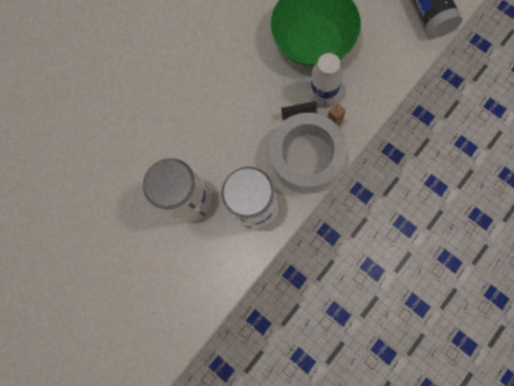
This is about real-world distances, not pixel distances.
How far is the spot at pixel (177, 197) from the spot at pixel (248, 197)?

9 centimetres.

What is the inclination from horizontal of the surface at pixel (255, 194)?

0°.

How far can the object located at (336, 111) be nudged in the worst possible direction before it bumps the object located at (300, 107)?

2 centimetres.

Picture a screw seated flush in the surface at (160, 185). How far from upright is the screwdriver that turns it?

0°.

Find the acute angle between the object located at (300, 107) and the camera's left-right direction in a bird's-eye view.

11°.

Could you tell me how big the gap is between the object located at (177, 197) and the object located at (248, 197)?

3 centimetres.

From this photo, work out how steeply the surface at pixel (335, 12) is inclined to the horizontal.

51°.

